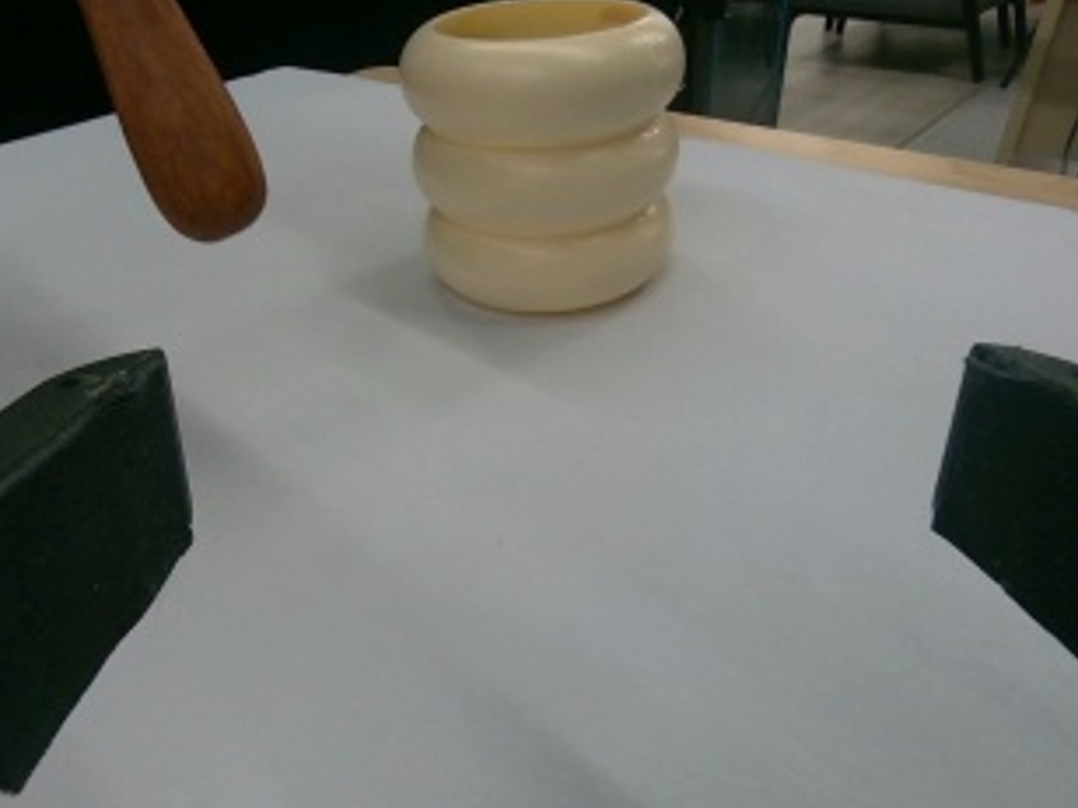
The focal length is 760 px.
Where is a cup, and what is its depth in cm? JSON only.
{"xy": [540, 78], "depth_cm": 24.1}
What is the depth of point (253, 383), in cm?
27.2
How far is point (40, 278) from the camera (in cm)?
35.4
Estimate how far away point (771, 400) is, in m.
0.245
